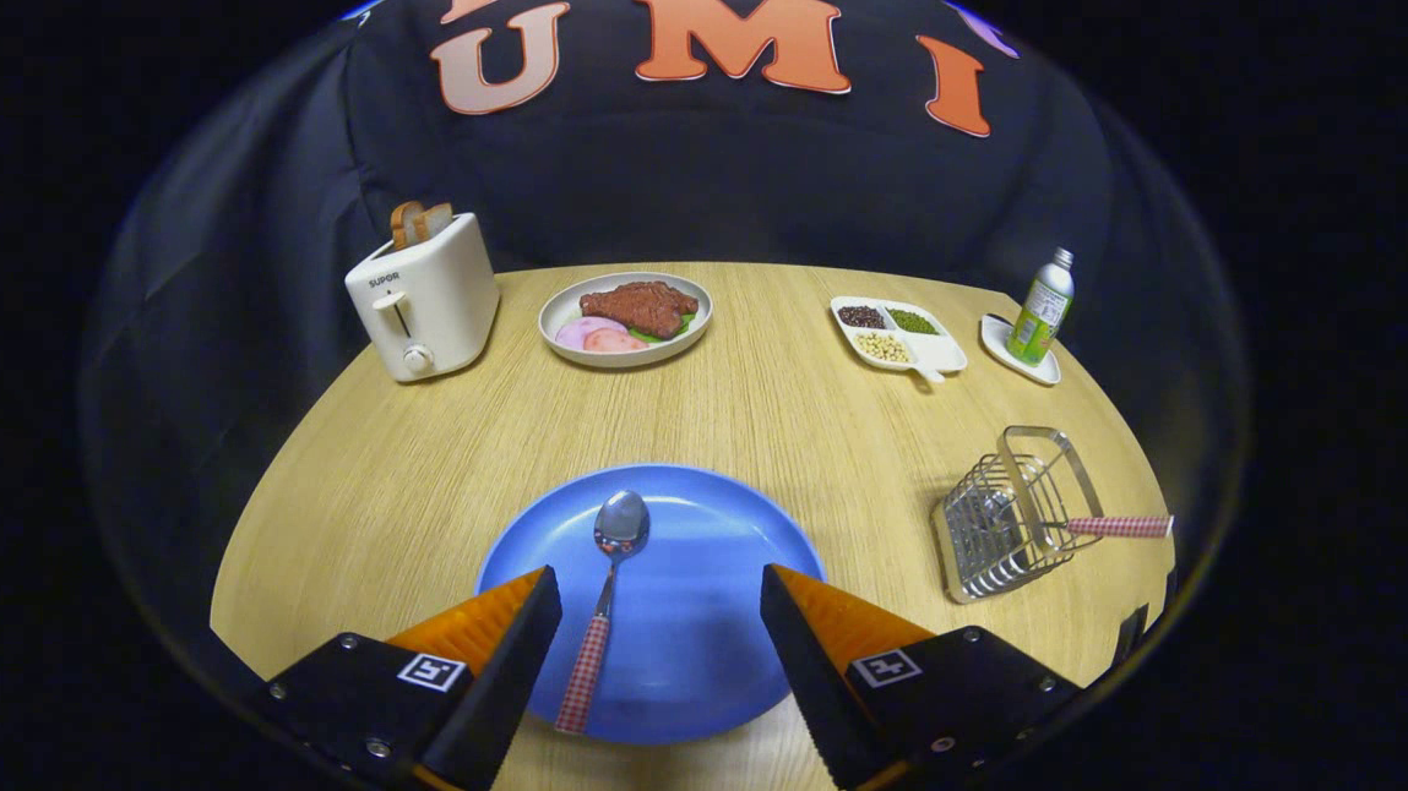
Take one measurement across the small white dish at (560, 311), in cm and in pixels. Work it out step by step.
Physical size ≈ 19.6 cm
Edges: (538, 320), (708, 320)
Size in pixels = 708 - 538 = 170 px
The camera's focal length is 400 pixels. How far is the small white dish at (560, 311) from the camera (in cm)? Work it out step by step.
Depth = focal length * physical size / size in pixels = 400 * 19.6 / 170 = 46.1 cm
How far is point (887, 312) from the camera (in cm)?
42.9
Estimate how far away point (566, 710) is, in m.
0.136
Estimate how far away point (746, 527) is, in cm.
24.6
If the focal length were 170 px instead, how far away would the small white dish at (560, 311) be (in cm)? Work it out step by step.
Depth = focal length * physical size / size in pixels = 170 * 19.6 / 170 = 19.6 cm
